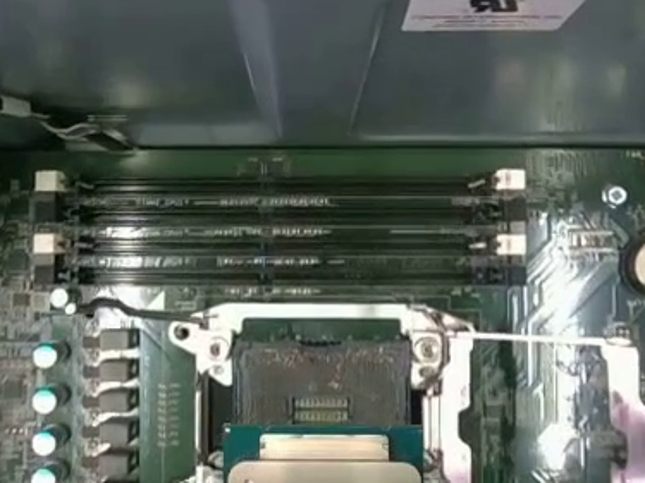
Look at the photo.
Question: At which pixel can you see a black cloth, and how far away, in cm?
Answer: I can't answer that: there isn't a black cloth in the photo.

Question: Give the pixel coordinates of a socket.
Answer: (312, 375)

